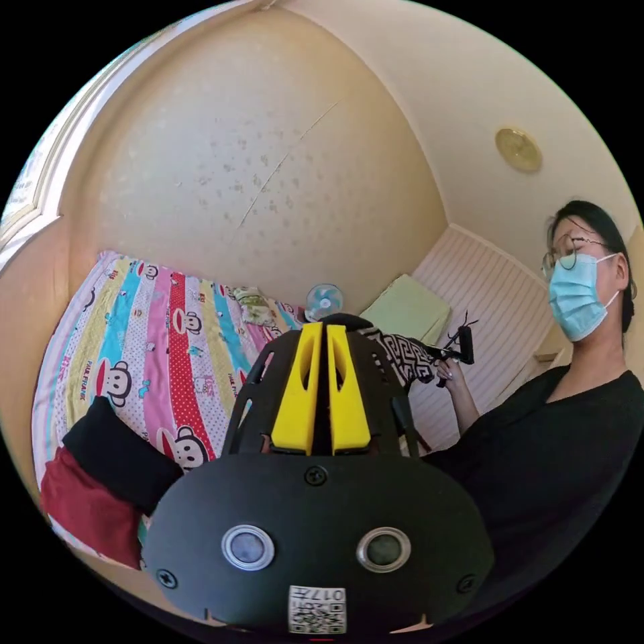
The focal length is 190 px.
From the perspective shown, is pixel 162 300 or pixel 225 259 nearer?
pixel 162 300

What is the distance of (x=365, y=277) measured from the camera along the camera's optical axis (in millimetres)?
2351

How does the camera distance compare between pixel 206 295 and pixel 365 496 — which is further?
pixel 206 295

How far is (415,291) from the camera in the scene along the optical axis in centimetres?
246.9

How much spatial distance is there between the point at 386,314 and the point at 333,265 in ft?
3.647

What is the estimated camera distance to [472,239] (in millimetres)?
2166

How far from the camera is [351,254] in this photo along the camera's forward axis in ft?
6.493

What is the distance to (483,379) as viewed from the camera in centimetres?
196.3

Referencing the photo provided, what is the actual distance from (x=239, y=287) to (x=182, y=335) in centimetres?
80.5

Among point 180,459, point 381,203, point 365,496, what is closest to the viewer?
point 365,496

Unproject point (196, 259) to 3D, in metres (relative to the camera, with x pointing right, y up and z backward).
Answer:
(-1.008, 0.539, -1.211)

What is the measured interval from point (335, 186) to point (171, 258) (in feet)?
4.822

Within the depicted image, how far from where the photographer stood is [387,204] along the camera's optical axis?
5.637 feet

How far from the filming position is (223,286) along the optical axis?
144.9 centimetres

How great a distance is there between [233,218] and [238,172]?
1.161 ft

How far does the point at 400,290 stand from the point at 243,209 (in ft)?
7.341

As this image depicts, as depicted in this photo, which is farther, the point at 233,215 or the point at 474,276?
the point at 474,276

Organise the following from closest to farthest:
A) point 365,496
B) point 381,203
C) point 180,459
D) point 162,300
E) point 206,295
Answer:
point 365,496
point 180,459
point 162,300
point 206,295
point 381,203

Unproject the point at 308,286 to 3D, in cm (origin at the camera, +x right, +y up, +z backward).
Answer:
(-18.4, 46.1, -198.7)

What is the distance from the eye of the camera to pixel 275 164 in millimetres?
1046

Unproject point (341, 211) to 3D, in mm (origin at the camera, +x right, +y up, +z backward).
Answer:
(146, 1096, -1565)

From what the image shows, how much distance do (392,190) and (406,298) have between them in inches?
57.01

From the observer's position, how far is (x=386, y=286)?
8.834 feet
